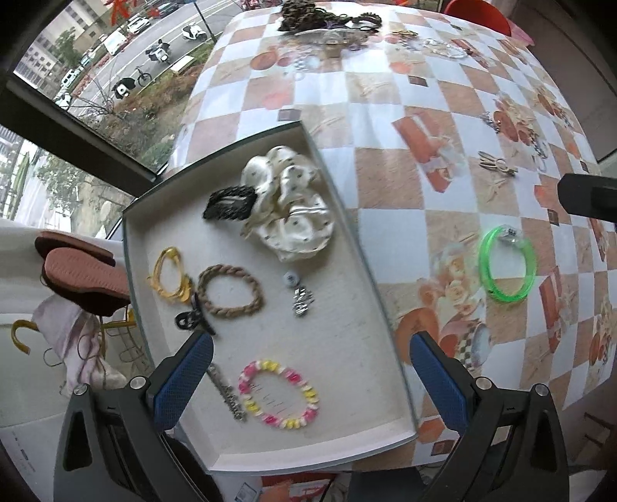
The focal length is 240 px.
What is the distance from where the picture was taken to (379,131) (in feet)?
0.706

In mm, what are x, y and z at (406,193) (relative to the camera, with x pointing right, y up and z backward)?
(90, 66, -205)

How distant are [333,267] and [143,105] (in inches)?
93.34

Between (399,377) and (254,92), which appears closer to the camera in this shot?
(399,377)

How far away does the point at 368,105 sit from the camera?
22.1 cm

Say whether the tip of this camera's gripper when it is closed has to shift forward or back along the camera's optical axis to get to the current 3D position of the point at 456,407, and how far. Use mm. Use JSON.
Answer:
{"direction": "back", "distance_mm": 73}

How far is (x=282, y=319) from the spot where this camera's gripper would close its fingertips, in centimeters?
7.2

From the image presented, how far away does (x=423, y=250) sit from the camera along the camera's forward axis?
0.197 m

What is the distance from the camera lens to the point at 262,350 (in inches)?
7.70

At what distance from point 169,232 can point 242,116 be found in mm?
157

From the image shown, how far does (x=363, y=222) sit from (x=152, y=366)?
24.1cm

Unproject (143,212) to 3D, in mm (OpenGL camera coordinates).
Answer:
(-181, 56, -207)

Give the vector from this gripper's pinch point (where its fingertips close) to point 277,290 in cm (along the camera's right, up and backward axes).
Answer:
(-2.8, 1.2, -7.0)

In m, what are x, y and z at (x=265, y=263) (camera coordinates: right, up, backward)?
(-0.039, 0.000, -0.204)

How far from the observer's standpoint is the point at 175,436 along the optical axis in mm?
200

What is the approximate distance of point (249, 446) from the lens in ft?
0.611

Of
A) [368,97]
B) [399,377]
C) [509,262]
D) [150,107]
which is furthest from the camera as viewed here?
[150,107]

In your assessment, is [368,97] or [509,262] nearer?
[509,262]

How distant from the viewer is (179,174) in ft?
0.632

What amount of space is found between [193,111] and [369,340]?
346mm

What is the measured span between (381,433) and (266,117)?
344 millimetres

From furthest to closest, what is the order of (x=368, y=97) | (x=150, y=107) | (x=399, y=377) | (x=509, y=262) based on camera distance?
1. (x=150, y=107)
2. (x=368, y=97)
3. (x=509, y=262)
4. (x=399, y=377)

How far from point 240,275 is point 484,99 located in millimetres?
389

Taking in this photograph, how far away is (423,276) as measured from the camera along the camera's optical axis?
19.4 cm

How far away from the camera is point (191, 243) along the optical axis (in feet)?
0.704

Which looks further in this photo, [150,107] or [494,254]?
[150,107]

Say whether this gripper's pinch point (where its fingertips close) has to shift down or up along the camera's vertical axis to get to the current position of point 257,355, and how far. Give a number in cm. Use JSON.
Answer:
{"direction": "down", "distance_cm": 4.5}
